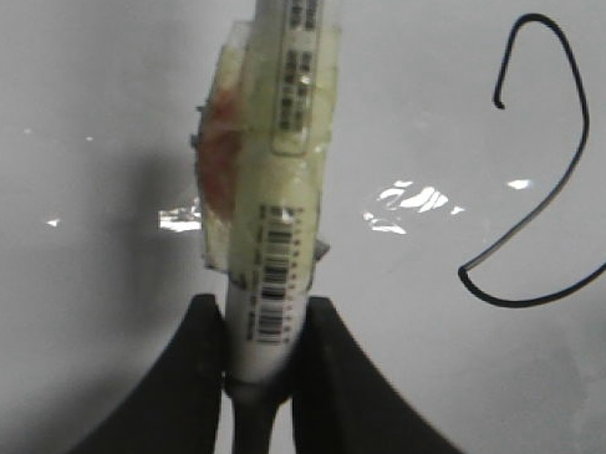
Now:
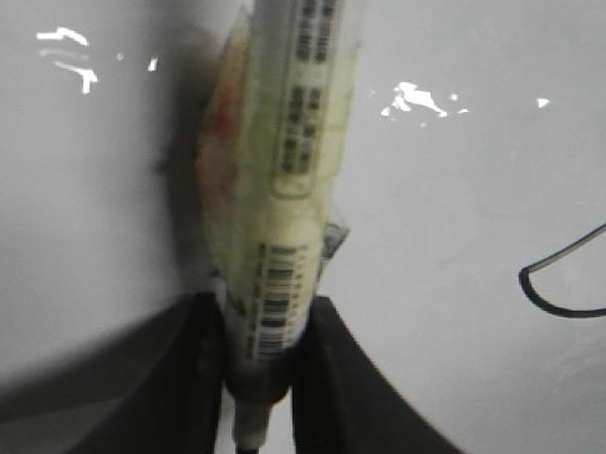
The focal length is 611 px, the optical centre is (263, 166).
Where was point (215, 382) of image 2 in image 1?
on the gripper
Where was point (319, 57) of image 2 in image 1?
moved
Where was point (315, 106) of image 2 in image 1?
moved
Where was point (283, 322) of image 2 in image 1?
moved
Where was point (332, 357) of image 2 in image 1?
on the gripper
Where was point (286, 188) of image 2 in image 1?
moved
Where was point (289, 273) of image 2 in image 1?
moved
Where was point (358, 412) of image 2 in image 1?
on the gripper
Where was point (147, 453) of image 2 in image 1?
on the gripper
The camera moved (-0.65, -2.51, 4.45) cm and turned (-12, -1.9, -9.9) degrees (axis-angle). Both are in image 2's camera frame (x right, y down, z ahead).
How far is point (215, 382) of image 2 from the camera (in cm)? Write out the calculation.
Same point in image 1: it moves with the camera, so can't triangulate
Depth ≈ 8.5 cm
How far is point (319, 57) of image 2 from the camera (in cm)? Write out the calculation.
Same point in image 1: it moved, so can't triangulate
Depth ≈ 7.5 cm
